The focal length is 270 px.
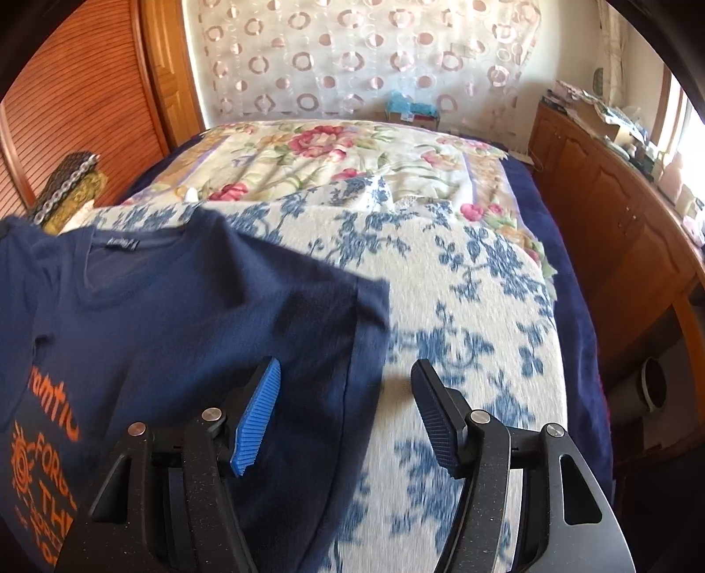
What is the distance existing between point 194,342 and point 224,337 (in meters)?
0.01

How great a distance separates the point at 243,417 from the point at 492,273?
160 mm

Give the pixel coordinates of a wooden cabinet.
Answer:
(617, 212)

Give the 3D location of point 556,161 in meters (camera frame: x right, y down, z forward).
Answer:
(1.222, -0.754, 1.078)

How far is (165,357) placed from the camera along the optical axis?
0.10 metres

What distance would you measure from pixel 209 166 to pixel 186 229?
81.6cm

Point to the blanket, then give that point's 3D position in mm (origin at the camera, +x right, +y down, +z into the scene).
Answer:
(463, 309), at (66, 9, 142)

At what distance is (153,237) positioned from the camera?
0.622ft

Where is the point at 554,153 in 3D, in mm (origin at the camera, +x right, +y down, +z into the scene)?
(1234, -821, 1086)

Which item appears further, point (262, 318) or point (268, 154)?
point (268, 154)

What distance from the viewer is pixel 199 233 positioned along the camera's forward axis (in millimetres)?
171

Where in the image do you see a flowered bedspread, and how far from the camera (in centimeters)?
(331,150), 82.6 centimeters

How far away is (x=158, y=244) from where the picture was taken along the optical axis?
7.12 inches

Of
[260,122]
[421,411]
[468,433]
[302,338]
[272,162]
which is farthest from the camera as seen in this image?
[260,122]

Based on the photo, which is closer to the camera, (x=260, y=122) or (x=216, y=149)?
(x=216, y=149)

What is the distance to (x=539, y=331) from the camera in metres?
0.13

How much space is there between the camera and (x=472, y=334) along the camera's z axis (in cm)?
13.2

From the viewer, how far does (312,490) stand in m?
0.08

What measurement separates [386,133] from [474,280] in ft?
3.26

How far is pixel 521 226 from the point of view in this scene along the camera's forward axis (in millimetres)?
603
